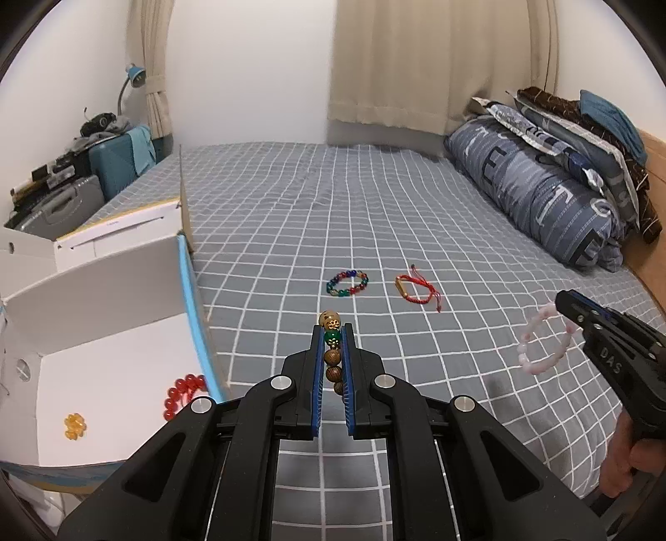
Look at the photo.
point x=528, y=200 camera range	58.8 centimetres.
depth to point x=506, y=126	68.1 centimetres.
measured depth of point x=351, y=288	38.6 centimetres.
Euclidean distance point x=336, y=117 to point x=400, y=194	47.5 centimetres.
